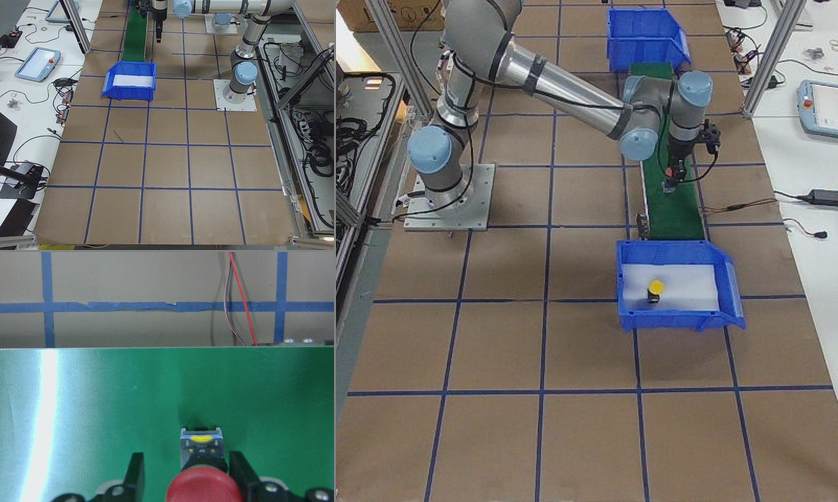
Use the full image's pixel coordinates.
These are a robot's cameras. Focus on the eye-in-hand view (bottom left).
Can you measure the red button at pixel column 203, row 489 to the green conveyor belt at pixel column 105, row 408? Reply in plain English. Best guess: 105 millimetres.
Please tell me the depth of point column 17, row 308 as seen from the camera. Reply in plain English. Maybe 249 millimetres.
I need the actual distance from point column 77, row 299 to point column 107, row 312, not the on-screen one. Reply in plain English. Roughly 33 millimetres.
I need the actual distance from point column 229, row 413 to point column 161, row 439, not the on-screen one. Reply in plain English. Roughly 57 millimetres.
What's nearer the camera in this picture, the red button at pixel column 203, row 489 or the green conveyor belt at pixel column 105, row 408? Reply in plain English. The red button, it seems.
